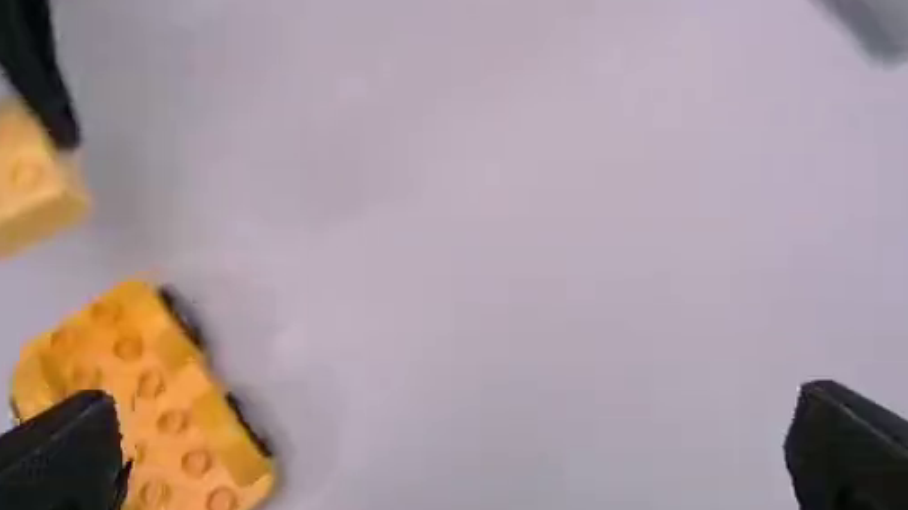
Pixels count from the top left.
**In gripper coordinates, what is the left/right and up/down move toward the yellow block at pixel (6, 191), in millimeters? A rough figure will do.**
132 mm to the left / 23 mm down

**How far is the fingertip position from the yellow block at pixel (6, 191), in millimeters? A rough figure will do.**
173 mm

